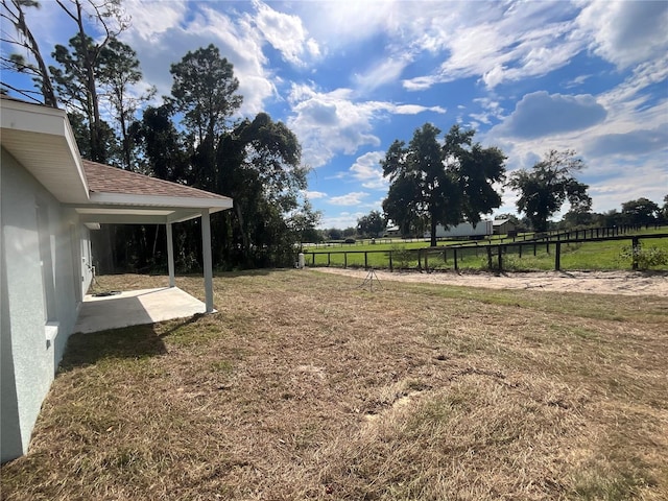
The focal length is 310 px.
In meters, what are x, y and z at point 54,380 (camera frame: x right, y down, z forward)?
(-3.03, 1.41, 3.41)

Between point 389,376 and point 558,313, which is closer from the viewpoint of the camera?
point 389,376

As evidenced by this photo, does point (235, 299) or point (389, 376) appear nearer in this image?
point (389, 376)

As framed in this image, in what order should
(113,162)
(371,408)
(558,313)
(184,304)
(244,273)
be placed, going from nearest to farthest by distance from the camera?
(371,408), (558,313), (184,304), (244,273), (113,162)

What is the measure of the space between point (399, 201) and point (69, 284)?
88.8ft

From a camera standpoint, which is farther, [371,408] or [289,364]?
[289,364]

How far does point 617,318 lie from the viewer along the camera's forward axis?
5359mm

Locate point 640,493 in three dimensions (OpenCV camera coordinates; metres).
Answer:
(1.76, 1.40, 1.81)

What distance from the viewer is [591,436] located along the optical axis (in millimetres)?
2324

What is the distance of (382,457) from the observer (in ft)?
7.11

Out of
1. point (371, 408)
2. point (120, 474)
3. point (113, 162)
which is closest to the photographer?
point (120, 474)

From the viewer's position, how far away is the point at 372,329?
5.21 metres

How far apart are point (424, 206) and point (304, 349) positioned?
27.9 meters

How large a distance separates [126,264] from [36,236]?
1664 cm

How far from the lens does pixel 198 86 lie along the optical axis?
19422 millimetres

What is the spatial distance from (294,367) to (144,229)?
1774cm

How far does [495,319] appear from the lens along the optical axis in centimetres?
554

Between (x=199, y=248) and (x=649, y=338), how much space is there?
1854 cm

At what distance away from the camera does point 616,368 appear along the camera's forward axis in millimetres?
3432

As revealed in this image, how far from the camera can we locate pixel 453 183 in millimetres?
28547

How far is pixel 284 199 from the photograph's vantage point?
20672mm

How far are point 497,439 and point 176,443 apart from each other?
2.37 meters

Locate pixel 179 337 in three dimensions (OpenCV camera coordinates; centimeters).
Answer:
(-246, 138, 499)
